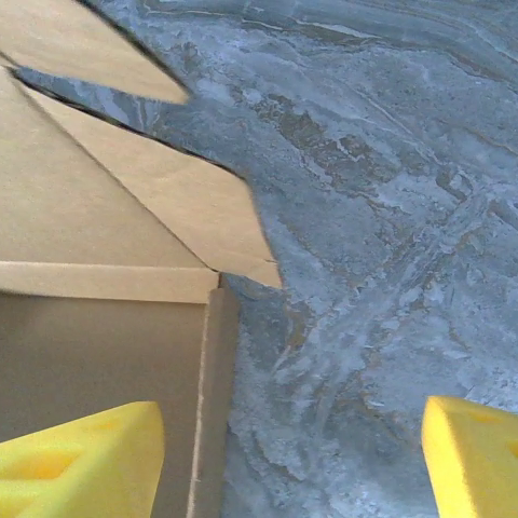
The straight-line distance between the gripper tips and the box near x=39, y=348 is 0.256 metres.
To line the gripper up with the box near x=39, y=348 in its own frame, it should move 0.169 metres left and 0.103 metres down.
